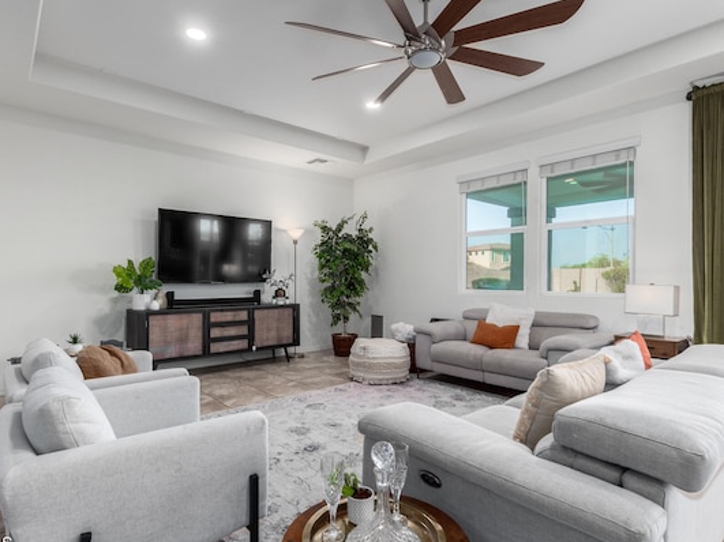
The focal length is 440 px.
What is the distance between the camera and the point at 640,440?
1120 millimetres

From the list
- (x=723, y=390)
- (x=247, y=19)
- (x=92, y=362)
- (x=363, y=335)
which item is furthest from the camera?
(x=363, y=335)

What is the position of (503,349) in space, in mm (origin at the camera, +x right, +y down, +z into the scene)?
(1402, 780, 4385)

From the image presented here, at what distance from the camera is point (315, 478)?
239 cm

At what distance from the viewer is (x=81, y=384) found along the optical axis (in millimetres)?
1676

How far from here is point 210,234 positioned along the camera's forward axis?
17.5 feet

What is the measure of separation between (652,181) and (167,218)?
497 centimetres

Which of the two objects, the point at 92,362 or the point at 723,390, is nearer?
the point at 723,390

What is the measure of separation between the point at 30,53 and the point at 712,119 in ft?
17.5

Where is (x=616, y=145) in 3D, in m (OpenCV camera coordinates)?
(2.45, -1.21, 4.32)

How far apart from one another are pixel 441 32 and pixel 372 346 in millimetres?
2974

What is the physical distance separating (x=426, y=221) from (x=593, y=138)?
2.23 meters

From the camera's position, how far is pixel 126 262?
4.87 metres

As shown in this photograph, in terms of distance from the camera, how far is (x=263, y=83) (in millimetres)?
4114

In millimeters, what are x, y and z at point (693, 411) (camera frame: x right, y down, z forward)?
(926, 396, 1245)

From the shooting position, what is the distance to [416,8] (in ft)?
10.1

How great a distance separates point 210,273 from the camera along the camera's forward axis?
5322 mm

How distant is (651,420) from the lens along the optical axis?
3.79ft

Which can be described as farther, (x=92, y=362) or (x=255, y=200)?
(x=255, y=200)

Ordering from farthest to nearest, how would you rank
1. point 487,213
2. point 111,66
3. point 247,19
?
point 487,213 → point 111,66 → point 247,19

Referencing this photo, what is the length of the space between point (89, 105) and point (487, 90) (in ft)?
12.5

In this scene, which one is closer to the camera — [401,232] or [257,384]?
[257,384]

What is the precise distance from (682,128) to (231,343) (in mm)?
4995
